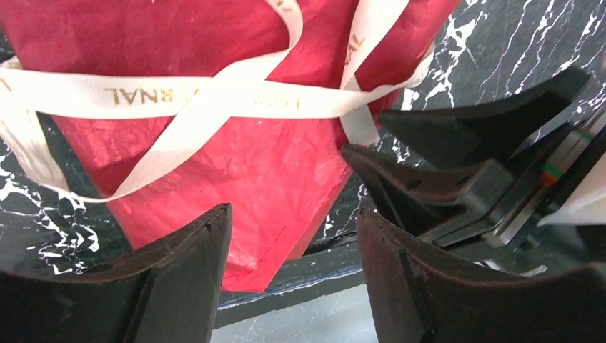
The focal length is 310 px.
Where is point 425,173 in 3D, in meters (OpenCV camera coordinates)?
(0.065, -0.001, 0.156)

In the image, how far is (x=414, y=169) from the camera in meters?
0.17

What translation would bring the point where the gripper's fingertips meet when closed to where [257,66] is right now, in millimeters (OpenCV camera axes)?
(-21, -82, 33)

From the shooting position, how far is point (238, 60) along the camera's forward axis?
18.2 centimetres

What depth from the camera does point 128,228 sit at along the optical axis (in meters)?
0.23

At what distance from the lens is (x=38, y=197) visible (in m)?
0.23

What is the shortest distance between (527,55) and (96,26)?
361 mm

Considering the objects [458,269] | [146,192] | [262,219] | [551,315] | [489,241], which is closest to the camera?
[551,315]

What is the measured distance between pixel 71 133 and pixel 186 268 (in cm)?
14.5

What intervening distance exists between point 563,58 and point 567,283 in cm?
39.6

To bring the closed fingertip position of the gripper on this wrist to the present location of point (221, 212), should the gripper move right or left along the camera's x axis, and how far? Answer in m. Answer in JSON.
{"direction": "left", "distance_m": 0.030}

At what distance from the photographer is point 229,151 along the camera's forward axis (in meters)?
0.22

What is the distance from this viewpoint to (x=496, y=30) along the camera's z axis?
268 mm

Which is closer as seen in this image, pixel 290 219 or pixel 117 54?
pixel 117 54

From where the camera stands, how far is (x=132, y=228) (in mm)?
228

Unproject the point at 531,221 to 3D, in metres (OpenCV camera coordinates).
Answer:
(0.090, 0.018, 0.117)

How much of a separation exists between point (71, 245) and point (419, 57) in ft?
1.06

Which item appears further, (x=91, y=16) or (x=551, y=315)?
(x=91, y=16)

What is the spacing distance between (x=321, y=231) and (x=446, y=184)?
0.820 ft

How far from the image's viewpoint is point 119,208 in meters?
0.21

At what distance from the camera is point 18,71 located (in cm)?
15.1

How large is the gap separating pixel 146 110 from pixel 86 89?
31 mm

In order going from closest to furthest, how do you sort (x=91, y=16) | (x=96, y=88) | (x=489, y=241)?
(x=489, y=241) → (x=91, y=16) → (x=96, y=88)

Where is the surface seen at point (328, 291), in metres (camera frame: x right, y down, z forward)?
(0.049, 0.184, 0.483)

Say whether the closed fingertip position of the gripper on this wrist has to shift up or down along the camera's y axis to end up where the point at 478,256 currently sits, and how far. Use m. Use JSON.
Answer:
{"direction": "down", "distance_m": 0.022}

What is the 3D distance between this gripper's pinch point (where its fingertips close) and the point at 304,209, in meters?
0.10
